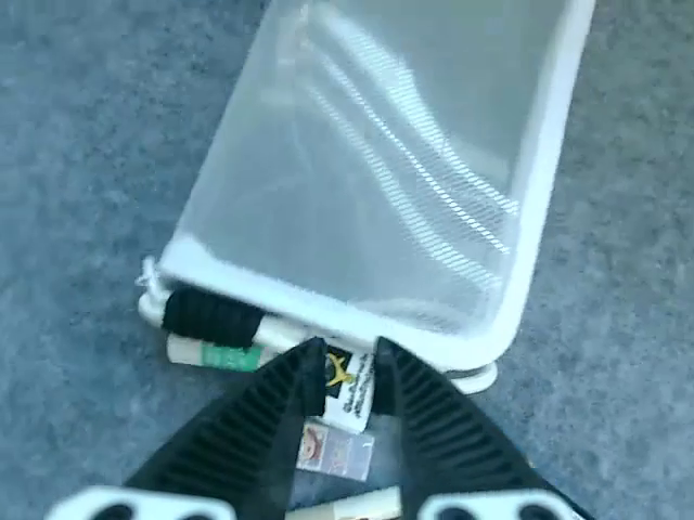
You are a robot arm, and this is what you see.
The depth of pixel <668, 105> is 0.22 m.
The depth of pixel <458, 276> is 0.20 m.
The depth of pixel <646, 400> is 0.20 m.
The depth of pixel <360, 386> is 0.18 m.
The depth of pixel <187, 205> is 0.20 m.
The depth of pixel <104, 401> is 0.19 m.
